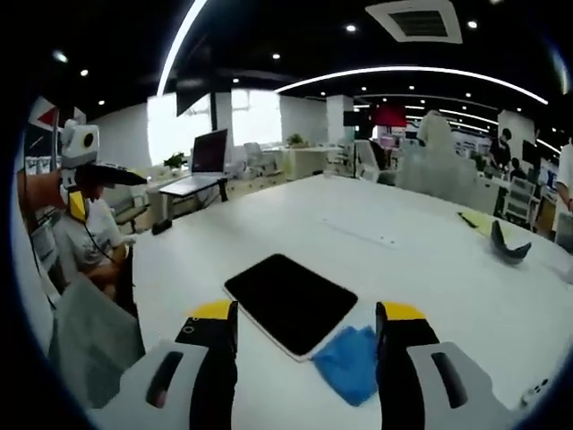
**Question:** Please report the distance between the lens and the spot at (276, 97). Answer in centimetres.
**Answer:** 496.9 cm

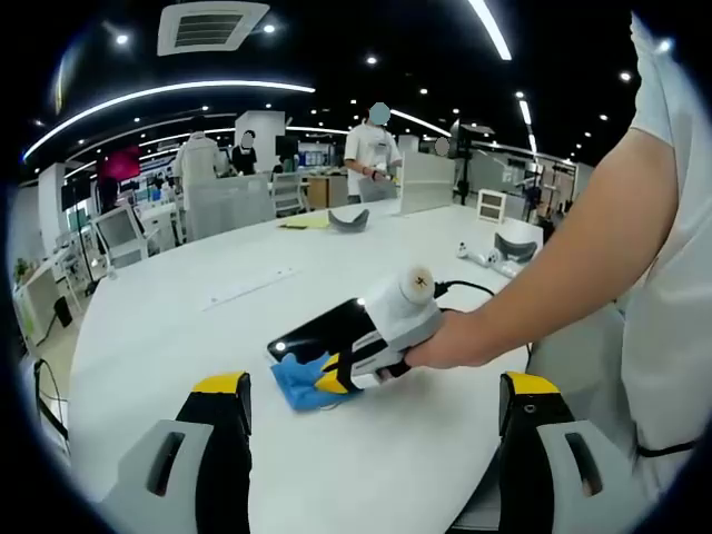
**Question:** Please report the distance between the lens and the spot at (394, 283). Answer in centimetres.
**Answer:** 22.4 cm

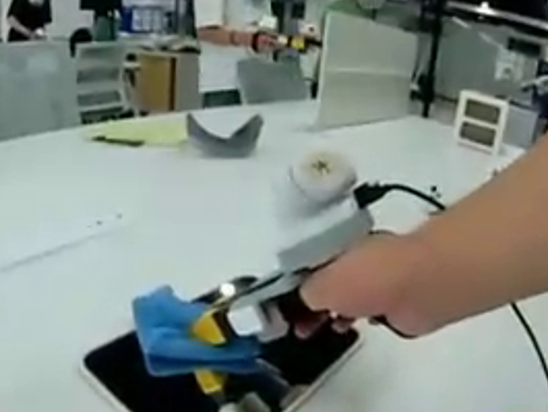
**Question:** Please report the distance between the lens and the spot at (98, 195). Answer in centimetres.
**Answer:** 69.2 cm

